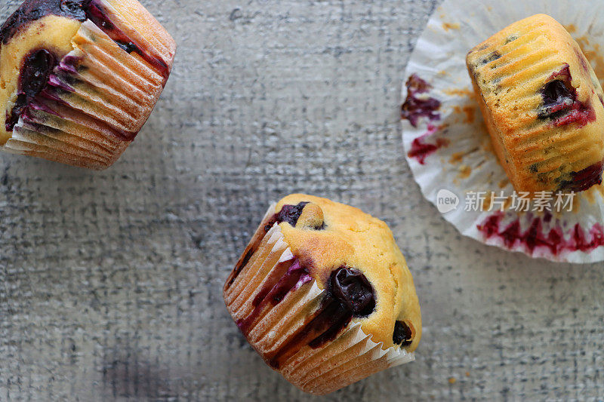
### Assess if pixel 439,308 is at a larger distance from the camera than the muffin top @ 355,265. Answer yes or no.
yes

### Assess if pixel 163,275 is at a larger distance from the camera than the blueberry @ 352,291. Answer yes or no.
yes

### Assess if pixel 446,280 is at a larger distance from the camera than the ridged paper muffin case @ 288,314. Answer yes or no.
yes

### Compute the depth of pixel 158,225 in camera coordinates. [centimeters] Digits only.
30.9

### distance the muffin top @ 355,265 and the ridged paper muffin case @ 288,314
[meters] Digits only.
0.028

